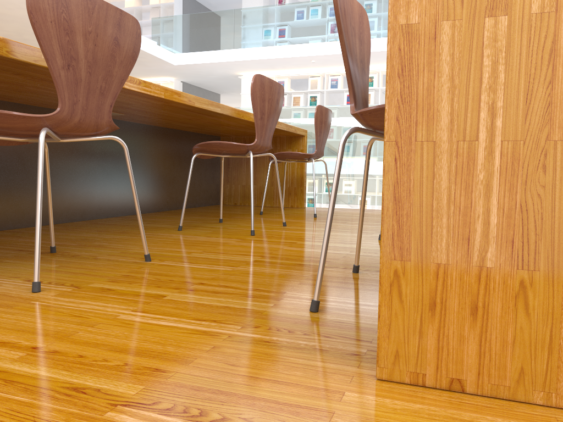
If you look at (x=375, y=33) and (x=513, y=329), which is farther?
(x=375, y=33)

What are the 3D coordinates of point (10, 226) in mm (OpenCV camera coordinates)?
(-1192, 69, 2143)

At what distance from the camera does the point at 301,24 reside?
871 cm

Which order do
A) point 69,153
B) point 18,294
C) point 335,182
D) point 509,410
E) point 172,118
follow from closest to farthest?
point 509,410, point 335,182, point 18,294, point 69,153, point 172,118

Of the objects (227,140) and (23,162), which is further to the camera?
(227,140)

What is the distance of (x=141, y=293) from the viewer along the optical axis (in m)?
1.07

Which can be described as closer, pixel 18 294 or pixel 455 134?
pixel 455 134

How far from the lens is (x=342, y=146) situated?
3.16 ft

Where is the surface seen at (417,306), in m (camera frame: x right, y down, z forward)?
(0.17, 0.12, 0.62)

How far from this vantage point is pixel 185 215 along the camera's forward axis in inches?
118

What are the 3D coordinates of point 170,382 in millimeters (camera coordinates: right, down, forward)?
(-142, 219, 623)

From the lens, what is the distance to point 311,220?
9.18ft

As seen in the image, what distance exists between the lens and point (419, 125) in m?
0.60

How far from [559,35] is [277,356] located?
0.55m

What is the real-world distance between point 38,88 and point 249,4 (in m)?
9.29

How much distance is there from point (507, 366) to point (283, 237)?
1.50 m

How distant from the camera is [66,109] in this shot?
3.84 feet

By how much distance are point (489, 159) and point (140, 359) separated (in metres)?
0.54

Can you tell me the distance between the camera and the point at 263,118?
2194 millimetres

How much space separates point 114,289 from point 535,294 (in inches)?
33.9

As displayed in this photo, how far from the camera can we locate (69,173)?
2452mm

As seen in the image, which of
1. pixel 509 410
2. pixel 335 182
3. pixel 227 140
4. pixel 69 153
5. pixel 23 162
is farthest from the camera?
pixel 227 140

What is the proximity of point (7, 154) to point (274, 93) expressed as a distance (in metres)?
1.20
